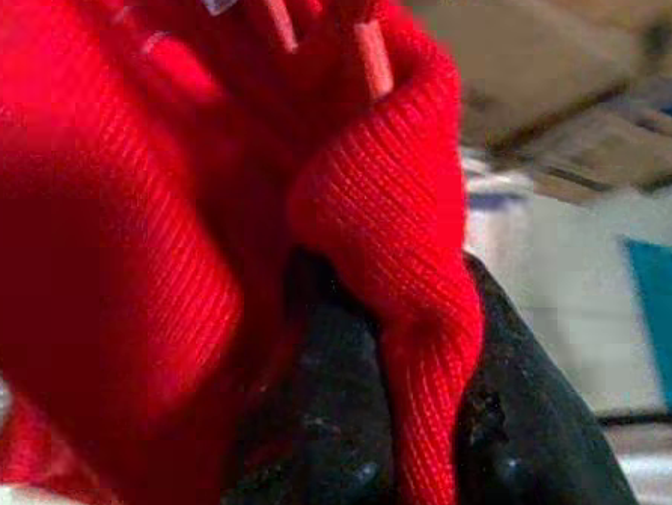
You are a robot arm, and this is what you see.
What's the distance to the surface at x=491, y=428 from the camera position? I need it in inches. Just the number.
2.3
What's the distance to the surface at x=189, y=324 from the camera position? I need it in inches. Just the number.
3.3
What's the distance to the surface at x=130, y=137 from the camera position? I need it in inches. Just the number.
3.6
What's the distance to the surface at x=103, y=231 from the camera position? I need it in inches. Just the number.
3.5
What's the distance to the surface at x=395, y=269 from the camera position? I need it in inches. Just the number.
2.4
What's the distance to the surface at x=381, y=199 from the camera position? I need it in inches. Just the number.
2.4
